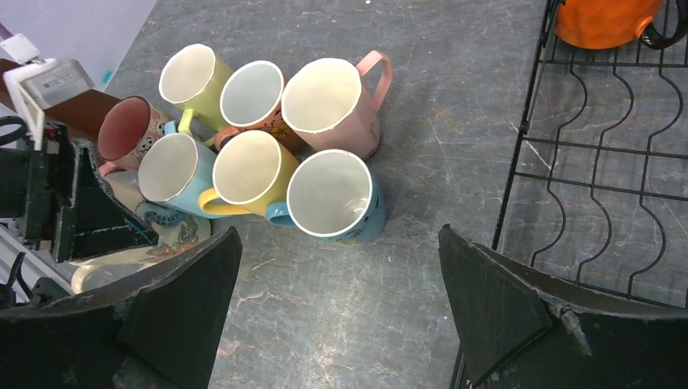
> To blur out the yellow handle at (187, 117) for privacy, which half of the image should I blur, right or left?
left
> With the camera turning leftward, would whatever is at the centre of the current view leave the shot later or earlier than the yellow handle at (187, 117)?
earlier
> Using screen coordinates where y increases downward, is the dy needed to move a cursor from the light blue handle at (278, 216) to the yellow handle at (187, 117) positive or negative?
negative
